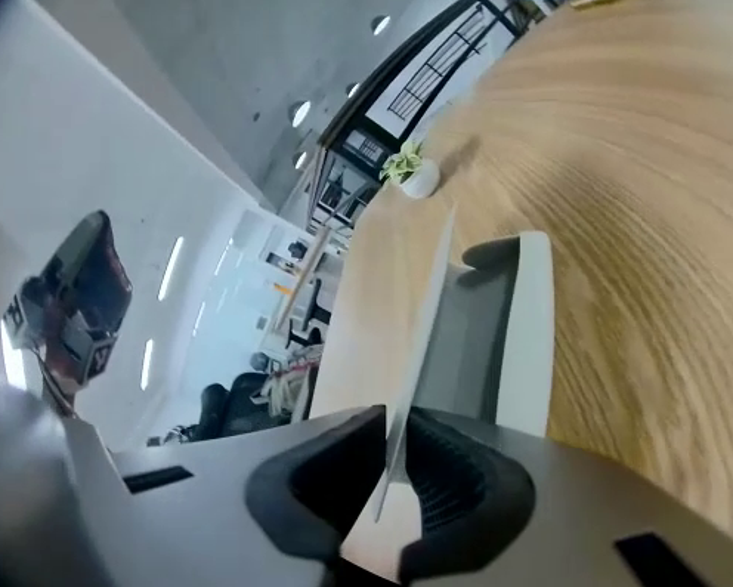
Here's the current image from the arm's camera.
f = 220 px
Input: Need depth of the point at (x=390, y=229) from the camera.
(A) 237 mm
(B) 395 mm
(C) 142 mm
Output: B
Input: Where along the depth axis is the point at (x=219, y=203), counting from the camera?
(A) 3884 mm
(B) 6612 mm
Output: A
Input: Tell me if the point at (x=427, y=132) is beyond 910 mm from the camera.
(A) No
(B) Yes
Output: A
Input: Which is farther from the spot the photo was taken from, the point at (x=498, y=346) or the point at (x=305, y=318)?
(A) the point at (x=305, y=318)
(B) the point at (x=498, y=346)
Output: A
